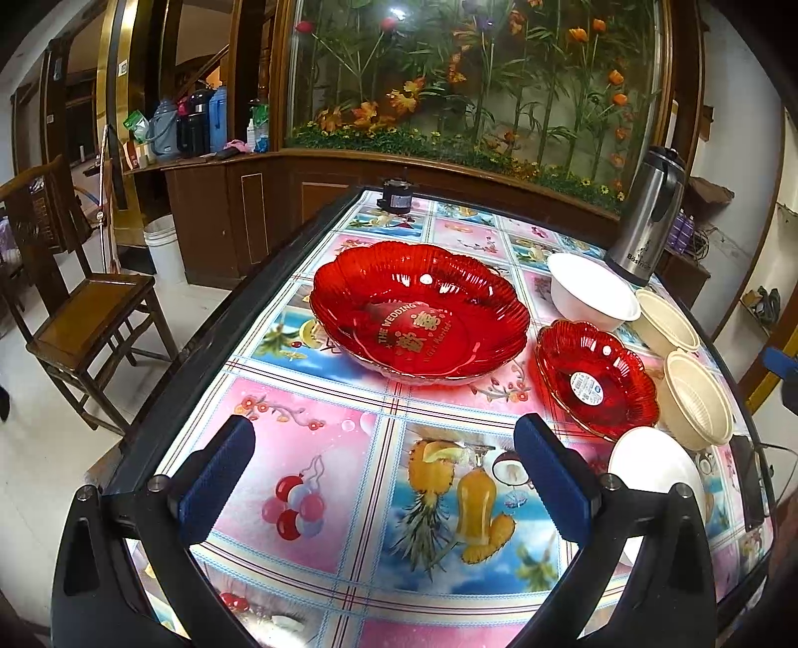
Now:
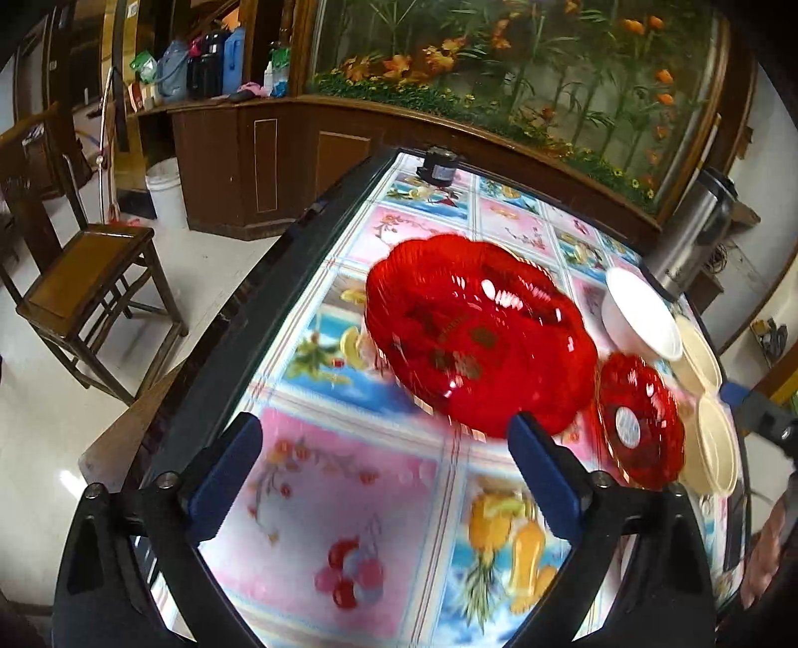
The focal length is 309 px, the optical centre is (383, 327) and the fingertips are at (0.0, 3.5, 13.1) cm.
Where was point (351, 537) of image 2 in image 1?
[296, 473]
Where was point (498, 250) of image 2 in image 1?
[434, 249]
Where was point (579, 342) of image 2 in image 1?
[513, 312]
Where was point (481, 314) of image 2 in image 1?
[423, 303]
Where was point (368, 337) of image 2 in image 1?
[321, 325]
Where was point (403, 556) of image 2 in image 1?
[343, 492]
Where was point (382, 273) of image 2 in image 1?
[329, 276]
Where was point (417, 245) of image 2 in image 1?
[360, 252]
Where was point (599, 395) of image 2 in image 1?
[545, 358]
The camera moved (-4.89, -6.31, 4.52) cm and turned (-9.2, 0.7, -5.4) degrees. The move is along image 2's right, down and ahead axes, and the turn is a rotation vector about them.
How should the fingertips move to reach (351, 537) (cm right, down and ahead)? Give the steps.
In image 1: (296, 473)
Lens distortion: too large to triangulate
Depth: about 15.2 cm
Right of the camera: about -1.9 cm
Down from the camera: about 12.5 cm
Offset = (right, down, depth) - fingertips = (-1.9, 12.5, 15.2) - (0.0, 3.5, 13.1) = (-1.9, 9.0, 2.1) cm
Is that point where the fingertips would close? no
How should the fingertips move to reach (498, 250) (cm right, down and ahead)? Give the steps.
In image 1: (434, 249)
Lens distortion: too large to triangulate
Depth: about 28.4 cm
Right of the camera: about 11.3 cm
Down from the camera: about -7.5 cm
Offset = (right, down, depth) - fingertips = (11.3, -7.5, 28.4) - (0.0, 3.5, 13.1) = (11.3, -11.0, 15.3) cm
Is that point where the fingertips would close? no
